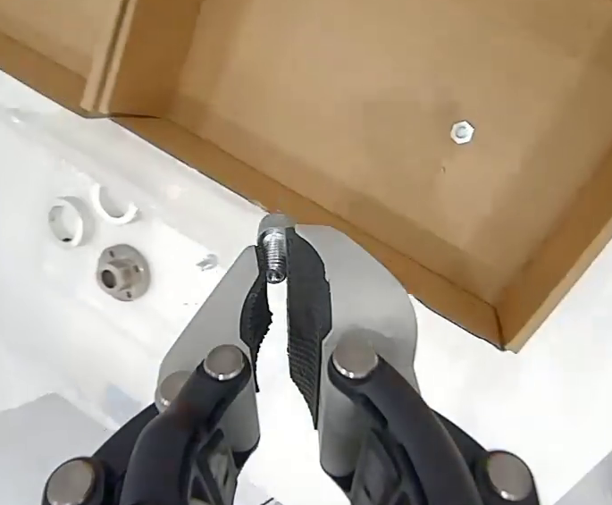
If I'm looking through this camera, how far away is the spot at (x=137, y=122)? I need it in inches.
12.3 in.
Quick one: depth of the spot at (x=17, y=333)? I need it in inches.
19.6 in.
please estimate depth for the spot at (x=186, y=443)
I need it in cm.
7.2 cm.
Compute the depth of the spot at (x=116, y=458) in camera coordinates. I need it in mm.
76 mm.
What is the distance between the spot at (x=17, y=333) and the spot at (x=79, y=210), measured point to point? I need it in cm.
20.7 cm.
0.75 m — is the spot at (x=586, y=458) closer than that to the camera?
Yes.
